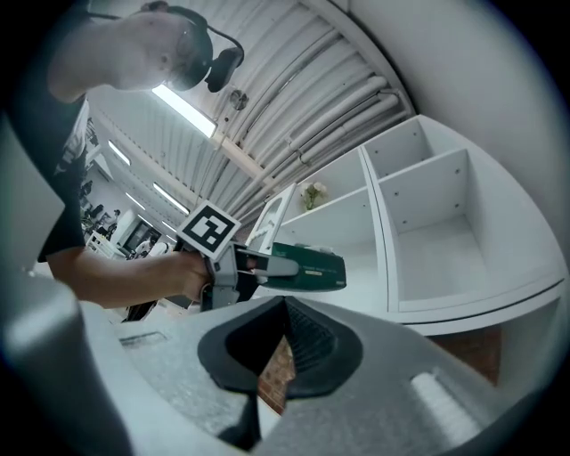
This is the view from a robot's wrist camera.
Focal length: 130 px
Query: How far from the camera would you say pixel column 305, row 127 is in centimeters?
Result: 134.1
Query: distance camera pixel column 254, row 273
Answer in centimeters.
Result: 18.3
Query: I'd like the distance from the camera to the pack at column 306, row 268. Answer in centimeters.
Result: 22.9
Query: which of pixel column 339, row 180 and pixel column 211, row 303 does the camera see from farther away
Result: pixel column 339, row 180
Query: is pixel column 260, row 176 nearer to camera compared to pixel column 249, row 240
Result: No.
Query: how far is the pack at column 306, row 268 from pixel column 264, row 164 in real life
Answer in centimeters.
Result: 198.1
Query: From the camera, how far is pixel column 264, row 164 in centimeters?
Result: 189.9
Query: Please estimate how far pixel column 260, row 176 lies from pixel column 249, row 240. Answer in centimeters.
Result: 108.9
